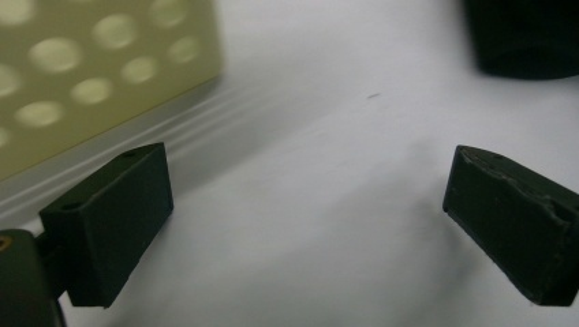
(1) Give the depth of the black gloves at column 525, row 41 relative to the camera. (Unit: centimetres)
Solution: 13.1
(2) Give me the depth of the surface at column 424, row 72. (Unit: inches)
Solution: 4.9
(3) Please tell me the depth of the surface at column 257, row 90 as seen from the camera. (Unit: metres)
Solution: 0.117
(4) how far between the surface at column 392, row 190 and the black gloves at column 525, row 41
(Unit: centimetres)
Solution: 9.8
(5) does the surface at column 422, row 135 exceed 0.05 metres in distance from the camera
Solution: yes
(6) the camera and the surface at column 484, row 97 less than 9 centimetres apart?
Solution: no
